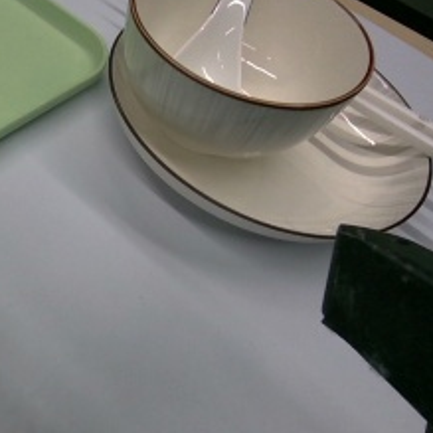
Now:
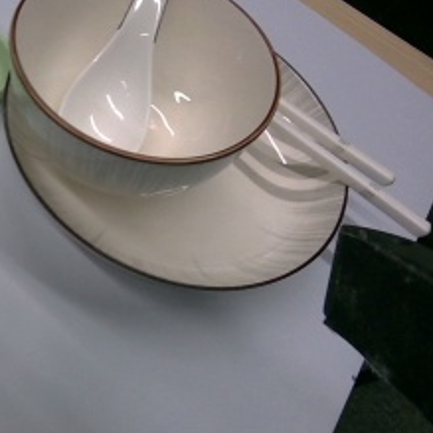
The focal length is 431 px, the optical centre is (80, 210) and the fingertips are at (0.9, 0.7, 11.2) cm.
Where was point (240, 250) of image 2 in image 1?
[326, 212]
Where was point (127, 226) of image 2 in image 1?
[224, 184]
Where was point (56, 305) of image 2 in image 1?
[159, 256]
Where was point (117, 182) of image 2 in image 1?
[230, 131]
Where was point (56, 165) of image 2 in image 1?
[164, 128]
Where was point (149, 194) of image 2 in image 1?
[251, 153]
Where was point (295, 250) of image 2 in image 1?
[380, 214]
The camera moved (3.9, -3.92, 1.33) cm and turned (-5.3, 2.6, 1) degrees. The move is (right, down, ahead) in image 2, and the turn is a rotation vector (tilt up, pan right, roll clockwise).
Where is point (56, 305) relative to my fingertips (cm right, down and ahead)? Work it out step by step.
In image 1: (159, 256)
Lens distortion: small
Corrected for the turn = (159, 256) rotated by (5.3, -2.6, -1) degrees = (139, 215)
Parallax in y = 215 - 305 = -90 px
Pixels from centre = 215 - 210 = 5 px
Depth = (focal length * move down - pixels from centre * move ahead) / parallax = (431 * (-3.92) - 5 * 1.33) / (-90) = (-1689.52 - 6.65) / (-90) = -1696.17 / (-90) = 18.8 cm
Right of the camera = (x - centre x) * depth / focal length = (56 - 80) * 18.8 / 431 = -1.0 cm
Down from the camera = (y - centre y) * depth / focal length = (305 - 210) * 18.8 / 431 = 4.1 cm
Offset = (right, down, depth) - fingertips = (-1.0, 4.1, 18.8) - (0.9, 0.7, 11.2) = (-1.9, 3.4, 7.6) cm
Between the fingers? no
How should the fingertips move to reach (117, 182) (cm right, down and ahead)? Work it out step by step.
In image 1: (230, 131)
Lens distortion: small
Corrected for the turn = (230, 131) rotated by (5.3, -2.6, -1) degrees = (210, 88)
Parallax in y = 88 - 182 = -94 px
Pixels from centre = 88 - 210 = -122 px
Depth = (focal length * move down - pixels from centre * move ahead) / parallax = (431 * (-3.92) - (-122) * 1.33) / (-94) = (-1689.52 - (-162.26)) / (-94) = -1527.26 / (-94) = 16.2 cm
Right of the camera = (x - centre x) * depth / focal length = (117 - 80) * 16.2 / 431 = 1.4 cm
Down from the camera = (y - centre y) * depth / focal length = (182 - 210) * 16.2 / 431 = -1.1 cm
Offset = (right, down, depth) - fingertips = (1.4, -1.1, 16.2) - (0.9, 0.7, 11.2) = (0.5, -1.8, 5.0) cm
Between the fingers? no
